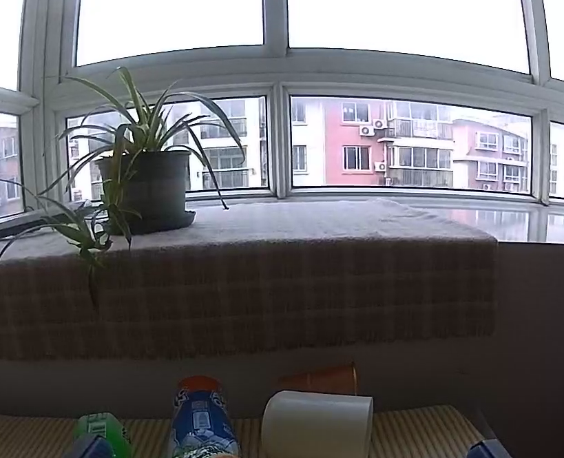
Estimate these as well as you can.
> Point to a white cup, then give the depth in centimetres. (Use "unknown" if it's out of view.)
[317, 430], 33.1 cm
